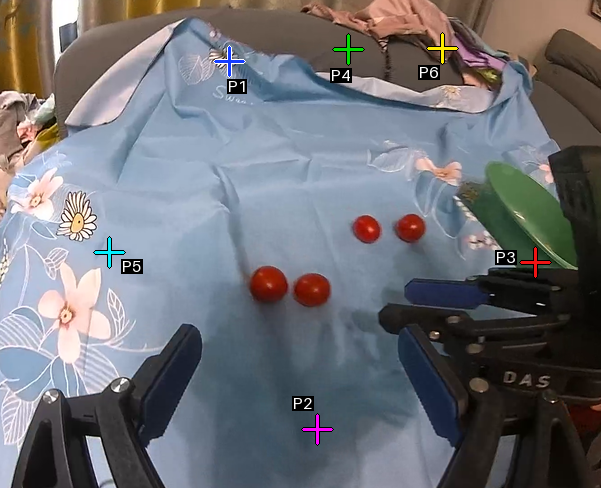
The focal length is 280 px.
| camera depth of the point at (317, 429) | 150 mm |
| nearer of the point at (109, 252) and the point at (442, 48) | The point at (109, 252) |
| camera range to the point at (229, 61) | 444 mm |
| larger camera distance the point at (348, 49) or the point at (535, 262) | The point at (348, 49) |
